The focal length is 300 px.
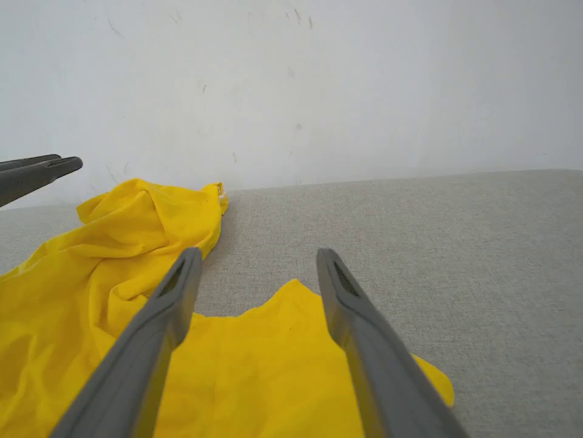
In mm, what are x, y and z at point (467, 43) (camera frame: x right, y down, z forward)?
(256, -255, 451)

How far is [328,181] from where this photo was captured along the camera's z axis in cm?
59.3

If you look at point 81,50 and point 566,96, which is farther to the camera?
point 566,96

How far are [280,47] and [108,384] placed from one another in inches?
19.16

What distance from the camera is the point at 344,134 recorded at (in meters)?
0.536

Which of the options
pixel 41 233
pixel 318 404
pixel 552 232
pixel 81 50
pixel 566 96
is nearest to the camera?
pixel 318 404

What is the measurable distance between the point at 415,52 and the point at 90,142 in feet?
1.909

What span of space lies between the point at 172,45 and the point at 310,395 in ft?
1.616

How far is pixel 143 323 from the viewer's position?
0.073m

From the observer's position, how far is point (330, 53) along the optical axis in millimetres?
455

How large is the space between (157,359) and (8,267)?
38.8 centimetres

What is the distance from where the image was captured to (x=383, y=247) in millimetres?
304

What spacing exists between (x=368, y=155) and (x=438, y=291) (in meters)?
0.352

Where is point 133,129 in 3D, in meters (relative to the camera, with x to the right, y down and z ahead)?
(-0.290, -0.164, 0.524)

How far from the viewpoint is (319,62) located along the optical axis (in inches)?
18.18

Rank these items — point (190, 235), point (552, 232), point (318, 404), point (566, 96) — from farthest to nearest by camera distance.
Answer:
point (566, 96) → point (552, 232) → point (190, 235) → point (318, 404)

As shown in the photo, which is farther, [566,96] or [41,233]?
[566,96]

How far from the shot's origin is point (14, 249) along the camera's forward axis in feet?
1.143

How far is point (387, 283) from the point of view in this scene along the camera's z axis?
265mm

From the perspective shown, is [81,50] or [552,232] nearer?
[552,232]

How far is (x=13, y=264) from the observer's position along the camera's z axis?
319mm

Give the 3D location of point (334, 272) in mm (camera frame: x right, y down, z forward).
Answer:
(14, 17, 97)

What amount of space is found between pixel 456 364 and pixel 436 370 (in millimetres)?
19
